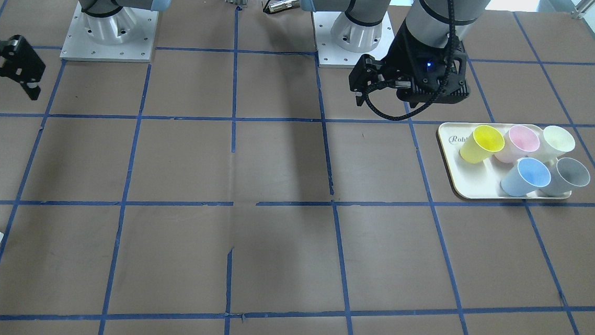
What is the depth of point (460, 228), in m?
0.85
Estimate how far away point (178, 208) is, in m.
0.84
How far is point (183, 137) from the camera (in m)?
0.94
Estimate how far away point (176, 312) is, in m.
0.73
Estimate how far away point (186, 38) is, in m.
1.11
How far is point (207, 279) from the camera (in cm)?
76.7
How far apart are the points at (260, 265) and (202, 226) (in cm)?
15.5
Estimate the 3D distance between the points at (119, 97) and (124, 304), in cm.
53.0
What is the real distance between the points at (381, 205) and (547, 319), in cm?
39.8
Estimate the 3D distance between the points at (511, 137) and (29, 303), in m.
1.16
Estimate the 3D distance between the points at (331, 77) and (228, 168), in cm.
41.4
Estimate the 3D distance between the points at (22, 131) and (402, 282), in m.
0.98
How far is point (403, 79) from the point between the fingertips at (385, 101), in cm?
8.9
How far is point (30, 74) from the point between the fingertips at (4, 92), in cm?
9.1
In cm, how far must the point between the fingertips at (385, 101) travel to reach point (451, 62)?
11.9
